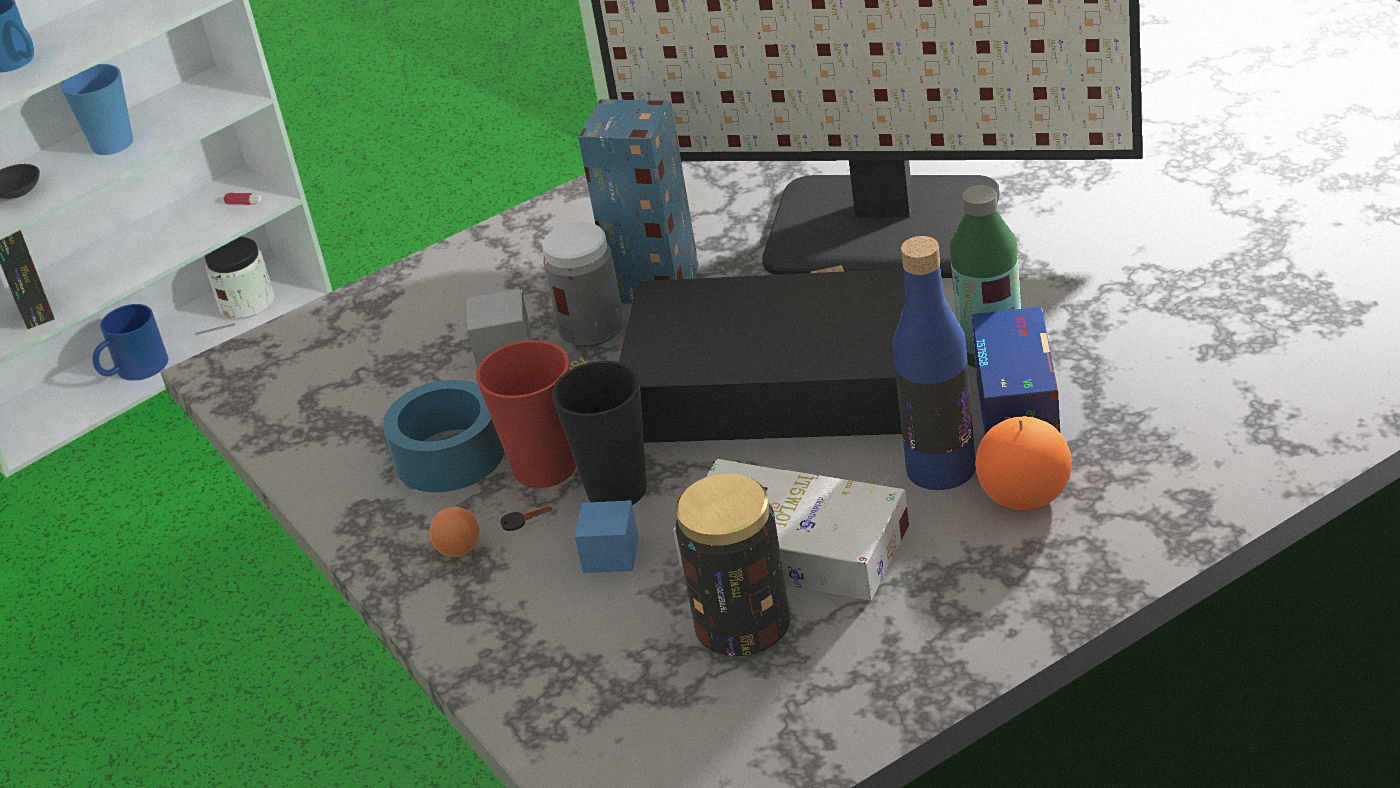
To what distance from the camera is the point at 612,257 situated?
85.98 inches

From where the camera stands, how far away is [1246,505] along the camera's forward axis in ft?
6.11

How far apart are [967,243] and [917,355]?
178 mm

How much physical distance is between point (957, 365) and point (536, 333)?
501 mm

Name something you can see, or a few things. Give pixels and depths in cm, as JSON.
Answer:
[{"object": "ball", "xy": [454, 532], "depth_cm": 192.2}]

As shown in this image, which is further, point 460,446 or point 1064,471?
point 460,446

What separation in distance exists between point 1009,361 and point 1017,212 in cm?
34.4

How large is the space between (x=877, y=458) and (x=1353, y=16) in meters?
0.87

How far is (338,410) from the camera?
2.14 meters

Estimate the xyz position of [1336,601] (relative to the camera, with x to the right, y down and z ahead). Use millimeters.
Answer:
(443, 144, 1579)

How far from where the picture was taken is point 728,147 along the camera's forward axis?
87.78 inches

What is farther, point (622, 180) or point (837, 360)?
point (622, 180)

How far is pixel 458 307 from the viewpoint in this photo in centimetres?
225.1

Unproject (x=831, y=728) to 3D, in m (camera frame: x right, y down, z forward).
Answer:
(0.100, 0.255, 1.730)

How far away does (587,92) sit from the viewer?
155.21 inches

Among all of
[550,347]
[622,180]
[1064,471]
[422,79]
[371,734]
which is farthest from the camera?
[422,79]

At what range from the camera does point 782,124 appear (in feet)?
7.22

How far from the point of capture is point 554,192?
7.863 ft
